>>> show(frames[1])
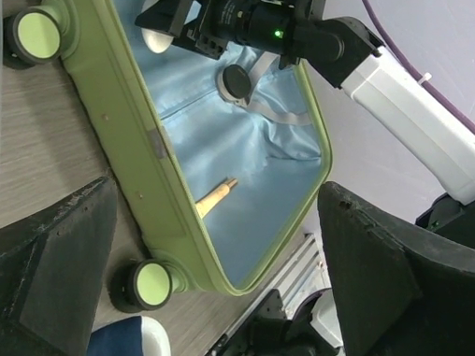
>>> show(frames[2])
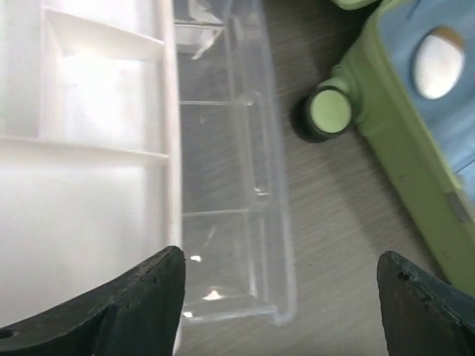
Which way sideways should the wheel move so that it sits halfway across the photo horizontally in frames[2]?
left
